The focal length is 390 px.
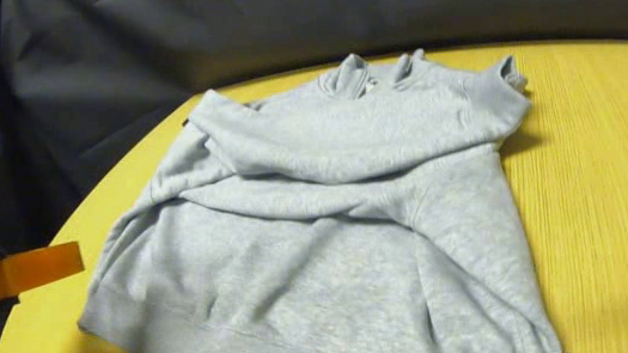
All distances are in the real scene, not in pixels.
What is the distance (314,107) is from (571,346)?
0.401 meters

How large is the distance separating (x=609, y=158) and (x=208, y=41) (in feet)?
2.196

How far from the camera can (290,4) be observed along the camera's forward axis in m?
0.579

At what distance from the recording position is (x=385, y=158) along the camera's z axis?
0.993 ft

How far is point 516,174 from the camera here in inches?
10.75

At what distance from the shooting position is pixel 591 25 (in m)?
0.417

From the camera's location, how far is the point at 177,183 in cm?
42.6

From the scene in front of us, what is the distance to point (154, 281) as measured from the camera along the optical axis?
324 mm

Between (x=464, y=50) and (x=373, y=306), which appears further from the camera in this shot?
(x=464, y=50)

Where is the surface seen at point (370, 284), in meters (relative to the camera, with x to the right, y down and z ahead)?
(0.034, 0.079, 0.241)

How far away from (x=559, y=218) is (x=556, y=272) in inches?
2.03

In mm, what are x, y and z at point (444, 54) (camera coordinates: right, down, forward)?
(184, -215, 536)

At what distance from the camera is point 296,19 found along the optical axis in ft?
1.962

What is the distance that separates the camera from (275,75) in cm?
69.8

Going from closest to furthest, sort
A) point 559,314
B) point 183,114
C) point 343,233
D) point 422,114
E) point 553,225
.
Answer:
1. point 559,314
2. point 553,225
3. point 343,233
4. point 422,114
5. point 183,114

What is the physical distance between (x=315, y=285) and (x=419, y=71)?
0.322 metres

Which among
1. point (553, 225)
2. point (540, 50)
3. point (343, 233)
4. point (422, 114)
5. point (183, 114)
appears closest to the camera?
point (553, 225)

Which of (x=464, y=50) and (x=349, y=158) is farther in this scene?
(x=464, y=50)

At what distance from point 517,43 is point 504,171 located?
34.3 cm

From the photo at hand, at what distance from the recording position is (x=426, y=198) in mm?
258

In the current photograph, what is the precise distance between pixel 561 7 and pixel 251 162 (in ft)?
1.572

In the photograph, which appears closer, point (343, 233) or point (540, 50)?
point (343, 233)

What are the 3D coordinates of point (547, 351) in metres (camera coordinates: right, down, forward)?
(0.111, 0.103, 0.149)
